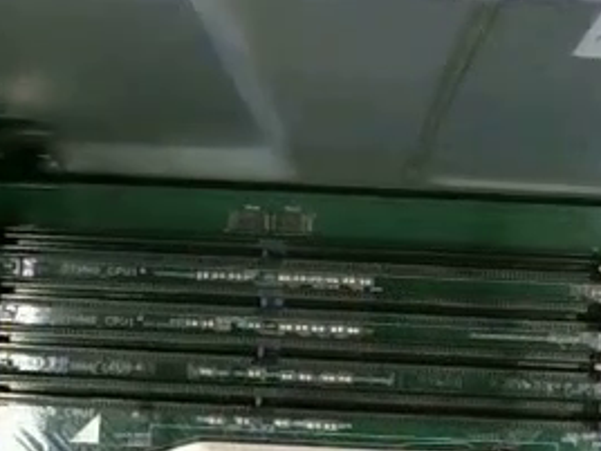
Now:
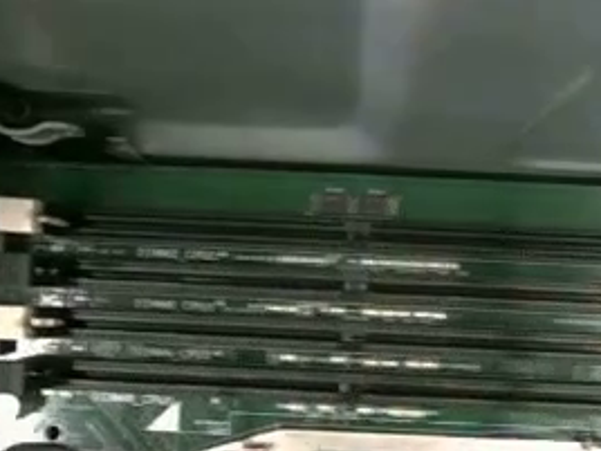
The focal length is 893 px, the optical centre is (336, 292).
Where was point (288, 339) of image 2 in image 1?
[205, 354]
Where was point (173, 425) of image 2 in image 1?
[94, 437]
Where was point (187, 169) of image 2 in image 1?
[107, 187]
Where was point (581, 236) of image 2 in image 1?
[493, 252]
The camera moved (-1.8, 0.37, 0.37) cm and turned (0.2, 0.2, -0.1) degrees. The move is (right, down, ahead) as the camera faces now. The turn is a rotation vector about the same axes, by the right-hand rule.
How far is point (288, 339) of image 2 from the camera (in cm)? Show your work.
Match in image 1: (205, 354)
Lens distortion: small
With the camera's turn undone = (205, 354) rotated by (-0.2, -0.2, 0.1) degrees = (202, 357)
Disparity in x = 202 - 288 = -86 px
Pixels from centre = 202 - 336 = -134 px
Depth = (focal length × move right - pixels from centre × move ahead) / disparity = (893 × (-1.8) - (-134) × 0.37) / (-86) = (-1607.4 - (-49.58)) / (-86) = -1557.82 / (-86) = 18.1 cm
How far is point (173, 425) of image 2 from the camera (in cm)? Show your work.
Match in image 1: (94, 437)
Lens distortion: small
With the camera's turn undone = (94, 437) rotated by (-0.2, -0.2, 0.1) degrees = (90, 440)
Disparity in x = 90 - 173 = -83 px
Pixels from centre = 90 - 336 = -246 px
Depth = (focal length × move right - pixels from centre × move ahead) / disparity = (893 × (-1.8) - (-246) × 0.37) / (-83) = (-1607.4 - (-91.02)) / (-83) = -1516.38 / (-83) = 18.3 cm
